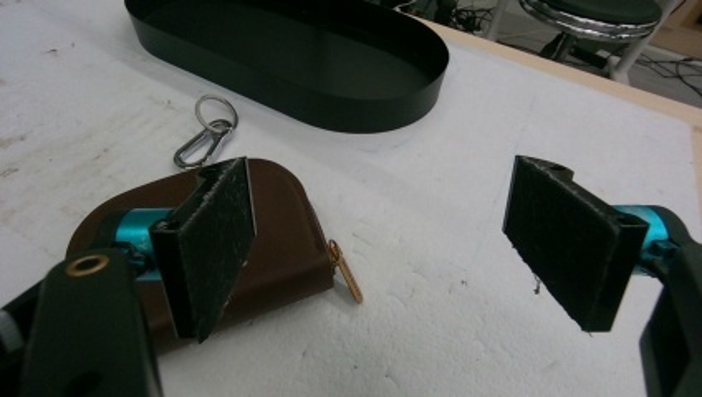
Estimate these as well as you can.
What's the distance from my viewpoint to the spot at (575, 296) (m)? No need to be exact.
0.08
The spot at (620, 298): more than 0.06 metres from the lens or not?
Yes.
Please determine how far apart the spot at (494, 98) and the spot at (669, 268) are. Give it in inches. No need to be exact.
10
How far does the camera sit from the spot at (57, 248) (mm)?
183
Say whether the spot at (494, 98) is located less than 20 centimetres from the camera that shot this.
No.
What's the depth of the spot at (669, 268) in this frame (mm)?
70
